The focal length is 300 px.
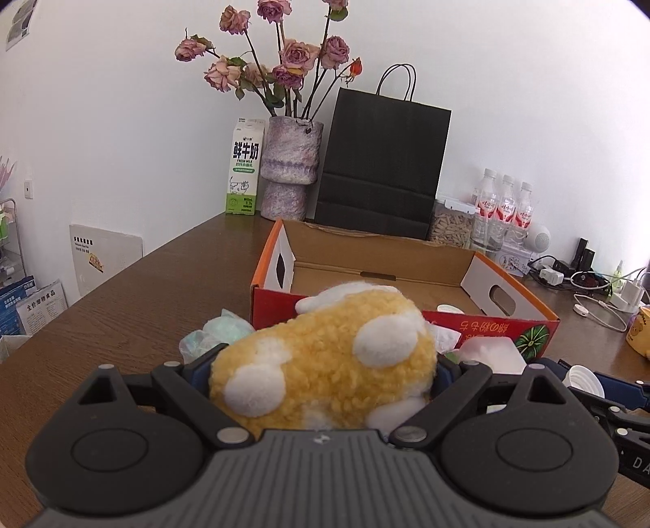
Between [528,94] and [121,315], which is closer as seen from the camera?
[121,315]

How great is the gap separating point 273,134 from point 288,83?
13.4cm

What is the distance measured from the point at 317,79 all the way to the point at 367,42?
0.767ft

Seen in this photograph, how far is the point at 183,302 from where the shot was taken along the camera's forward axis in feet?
1.062

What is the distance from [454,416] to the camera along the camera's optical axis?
0.065 m

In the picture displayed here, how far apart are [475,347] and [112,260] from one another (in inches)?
44.78

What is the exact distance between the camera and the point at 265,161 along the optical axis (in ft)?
2.129

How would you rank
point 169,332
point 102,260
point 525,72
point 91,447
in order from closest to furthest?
1. point 91,447
2. point 169,332
3. point 525,72
4. point 102,260

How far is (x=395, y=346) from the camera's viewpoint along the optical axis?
97mm

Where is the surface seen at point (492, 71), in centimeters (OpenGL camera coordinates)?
(44.9, 53.1, -57.8)

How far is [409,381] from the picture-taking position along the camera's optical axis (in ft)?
0.320

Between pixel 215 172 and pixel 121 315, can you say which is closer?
pixel 121 315

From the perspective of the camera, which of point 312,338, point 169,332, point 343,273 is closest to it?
point 312,338

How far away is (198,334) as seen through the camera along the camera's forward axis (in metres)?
0.205

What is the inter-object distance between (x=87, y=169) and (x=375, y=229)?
1013 millimetres

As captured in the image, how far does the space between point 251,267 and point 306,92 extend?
0.469 metres

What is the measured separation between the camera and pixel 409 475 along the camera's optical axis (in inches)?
1.78

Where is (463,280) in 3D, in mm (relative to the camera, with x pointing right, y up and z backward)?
(242, -15, -484)

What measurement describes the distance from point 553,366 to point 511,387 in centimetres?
26.3

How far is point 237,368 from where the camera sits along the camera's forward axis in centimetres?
9.7

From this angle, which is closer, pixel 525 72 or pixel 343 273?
pixel 343 273

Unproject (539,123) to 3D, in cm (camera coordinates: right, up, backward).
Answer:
(59.9, 41.0, -60.6)

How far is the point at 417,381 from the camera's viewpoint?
9.8 centimetres
